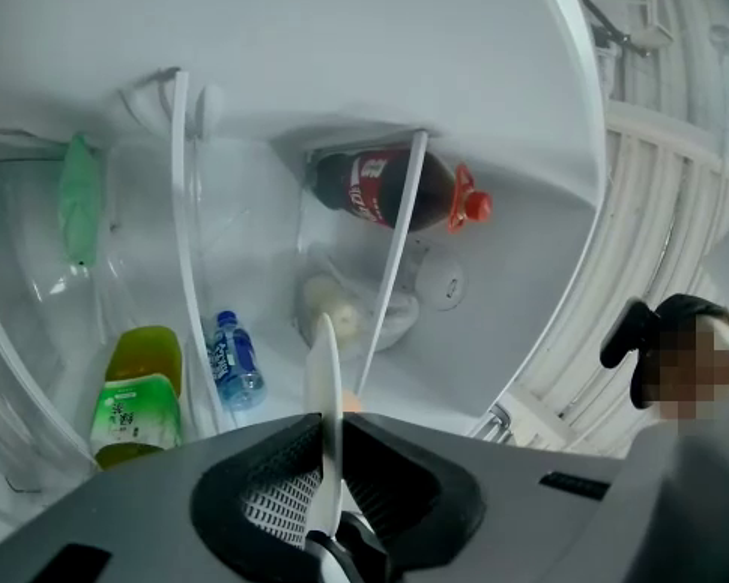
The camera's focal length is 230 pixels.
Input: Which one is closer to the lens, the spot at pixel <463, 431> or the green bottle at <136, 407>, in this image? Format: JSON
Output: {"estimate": "green bottle at <136, 407>"}
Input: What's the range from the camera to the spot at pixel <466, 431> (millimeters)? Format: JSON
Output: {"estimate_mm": 367}
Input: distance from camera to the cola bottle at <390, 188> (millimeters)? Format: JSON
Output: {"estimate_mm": 244}
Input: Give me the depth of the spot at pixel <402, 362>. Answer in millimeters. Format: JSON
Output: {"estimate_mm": 493}
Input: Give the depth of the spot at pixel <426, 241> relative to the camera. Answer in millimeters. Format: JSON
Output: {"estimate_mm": 454}
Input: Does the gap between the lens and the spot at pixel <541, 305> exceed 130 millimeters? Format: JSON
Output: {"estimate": true}
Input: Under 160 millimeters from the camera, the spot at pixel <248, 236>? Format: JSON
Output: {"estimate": false}
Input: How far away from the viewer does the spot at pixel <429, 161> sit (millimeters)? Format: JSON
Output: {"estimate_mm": 230}
